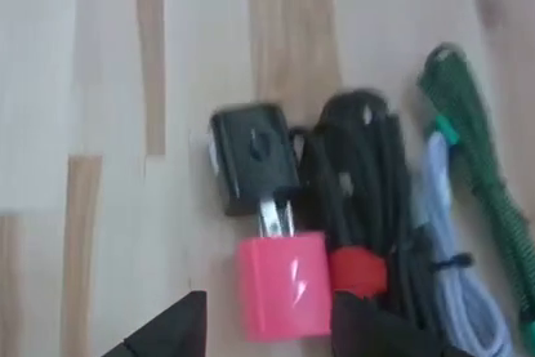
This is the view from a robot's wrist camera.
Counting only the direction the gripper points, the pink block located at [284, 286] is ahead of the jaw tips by 4 centimetres.
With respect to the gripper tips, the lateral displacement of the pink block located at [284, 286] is 1 centimetre right.
